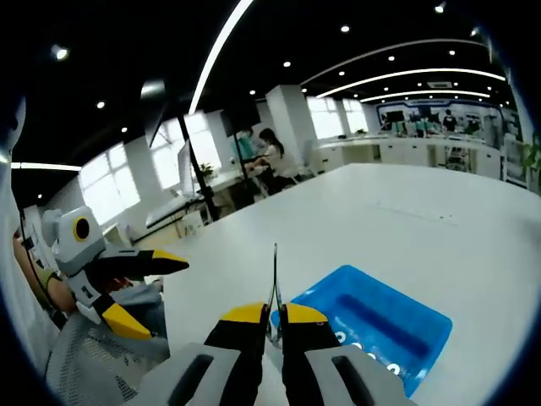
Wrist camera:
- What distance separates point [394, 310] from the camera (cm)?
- Estimated at 14.6 cm.
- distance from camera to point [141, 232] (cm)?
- Depth: 341.6 cm.
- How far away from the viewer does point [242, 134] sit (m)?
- It's 1.683 m away.
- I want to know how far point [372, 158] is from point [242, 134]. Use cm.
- Close to 295.1 cm.
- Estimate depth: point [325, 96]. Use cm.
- It's about 464.8 cm away.
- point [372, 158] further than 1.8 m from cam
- yes
